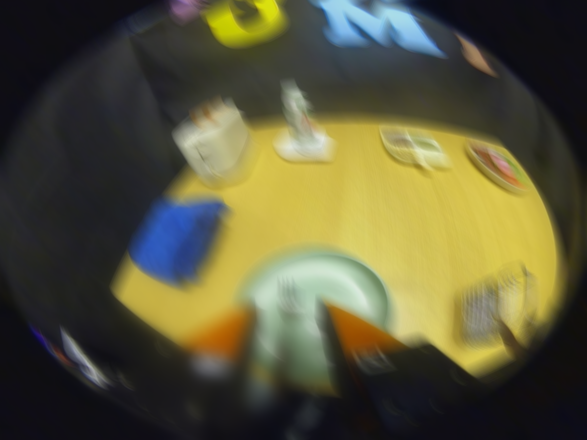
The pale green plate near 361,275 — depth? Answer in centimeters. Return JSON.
{"result_cm": 24.9}
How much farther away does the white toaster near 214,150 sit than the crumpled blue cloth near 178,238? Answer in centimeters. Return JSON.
{"result_cm": 12.4}
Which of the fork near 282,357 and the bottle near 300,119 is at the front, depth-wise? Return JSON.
{"result": "fork"}
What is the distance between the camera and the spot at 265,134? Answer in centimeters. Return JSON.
{"result_cm": 66.2}
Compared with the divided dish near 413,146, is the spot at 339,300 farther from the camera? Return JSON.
{"result": false}
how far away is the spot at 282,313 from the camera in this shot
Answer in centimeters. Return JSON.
{"result_cm": 24.2}
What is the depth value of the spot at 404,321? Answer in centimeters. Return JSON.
{"result_cm": 20.6}
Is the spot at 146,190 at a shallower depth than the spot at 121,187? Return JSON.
{"result": false}
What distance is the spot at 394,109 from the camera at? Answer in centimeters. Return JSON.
{"result_cm": 54.7}
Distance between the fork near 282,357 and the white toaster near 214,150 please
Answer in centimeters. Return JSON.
{"result_cm": 47.9}
